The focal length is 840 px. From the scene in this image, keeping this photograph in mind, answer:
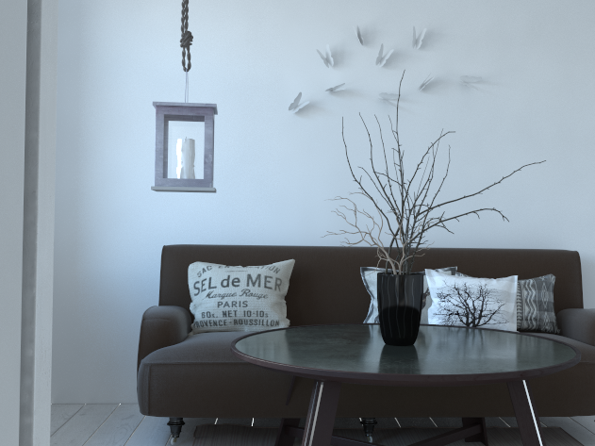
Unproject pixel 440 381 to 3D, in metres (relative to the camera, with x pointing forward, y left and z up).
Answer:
(2.51, -0.43, -0.48)

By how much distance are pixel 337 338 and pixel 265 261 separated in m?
0.98

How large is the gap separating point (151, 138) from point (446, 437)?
218 cm

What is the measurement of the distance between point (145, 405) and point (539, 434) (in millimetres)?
1618

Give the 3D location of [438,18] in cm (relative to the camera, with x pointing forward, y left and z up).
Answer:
(445, -76, 110)

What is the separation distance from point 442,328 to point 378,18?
5.79 feet

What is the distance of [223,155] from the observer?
4.44m

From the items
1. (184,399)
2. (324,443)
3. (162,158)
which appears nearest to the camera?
(324,443)

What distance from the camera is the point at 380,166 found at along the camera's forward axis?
4.45 meters

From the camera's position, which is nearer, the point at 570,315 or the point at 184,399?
the point at 184,399

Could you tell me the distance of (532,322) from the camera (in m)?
3.98

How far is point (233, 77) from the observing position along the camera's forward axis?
4438mm

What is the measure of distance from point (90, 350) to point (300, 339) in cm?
160

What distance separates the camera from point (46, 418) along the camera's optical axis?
2.40ft

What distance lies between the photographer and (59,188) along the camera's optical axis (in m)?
4.42

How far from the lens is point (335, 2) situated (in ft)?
14.6

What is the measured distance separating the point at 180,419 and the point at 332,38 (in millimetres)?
2117

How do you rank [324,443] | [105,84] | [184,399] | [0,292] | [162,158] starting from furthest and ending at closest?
[105,84]
[184,399]
[162,158]
[324,443]
[0,292]

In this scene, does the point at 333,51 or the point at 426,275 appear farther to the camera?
the point at 333,51

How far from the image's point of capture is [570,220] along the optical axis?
4469 millimetres

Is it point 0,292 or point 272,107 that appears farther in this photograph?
point 272,107

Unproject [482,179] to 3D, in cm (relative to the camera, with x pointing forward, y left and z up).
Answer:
(446, -100, 23)

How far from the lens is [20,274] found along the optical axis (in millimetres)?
656
